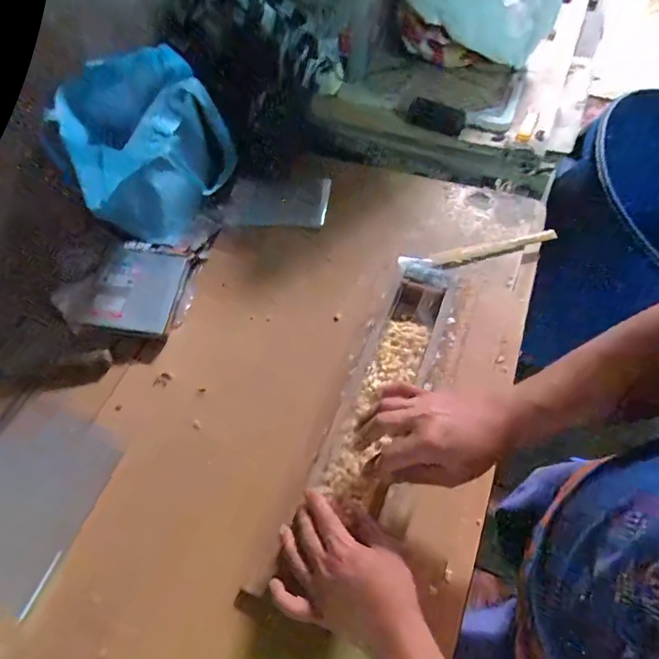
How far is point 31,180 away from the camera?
599 millimetres

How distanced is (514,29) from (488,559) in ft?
4.321

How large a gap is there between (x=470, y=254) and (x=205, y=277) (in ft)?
1.460

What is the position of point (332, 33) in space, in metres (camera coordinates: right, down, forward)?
(0.006, -0.600, 0.834)

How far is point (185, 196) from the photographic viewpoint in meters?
0.700

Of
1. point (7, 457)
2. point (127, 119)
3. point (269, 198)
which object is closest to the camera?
point (7, 457)

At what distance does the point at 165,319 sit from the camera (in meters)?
0.652

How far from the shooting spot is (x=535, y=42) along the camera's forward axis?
96.8 cm

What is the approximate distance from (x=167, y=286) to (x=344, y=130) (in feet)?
1.504

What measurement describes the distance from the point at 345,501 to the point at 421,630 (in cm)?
14.9

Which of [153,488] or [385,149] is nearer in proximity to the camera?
[153,488]

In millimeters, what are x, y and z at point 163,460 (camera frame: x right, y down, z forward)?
(-252, 198, 625)

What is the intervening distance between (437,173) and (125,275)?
610mm

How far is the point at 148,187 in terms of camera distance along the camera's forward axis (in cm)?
67.3

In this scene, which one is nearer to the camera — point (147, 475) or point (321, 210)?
point (147, 475)

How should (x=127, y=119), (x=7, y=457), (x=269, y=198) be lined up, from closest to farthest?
1. (x=7, y=457)
2. (x=127, y=119)
3. (x=269, y=198)

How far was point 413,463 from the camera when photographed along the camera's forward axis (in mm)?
394

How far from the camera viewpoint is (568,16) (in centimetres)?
100.9

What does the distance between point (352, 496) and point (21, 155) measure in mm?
643

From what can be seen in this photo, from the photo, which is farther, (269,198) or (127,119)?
(269,198)

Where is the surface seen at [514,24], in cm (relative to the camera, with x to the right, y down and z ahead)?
(40.7, -67.3, 90.6)

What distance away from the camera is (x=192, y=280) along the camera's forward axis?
694 mm

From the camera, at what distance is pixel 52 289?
653mm
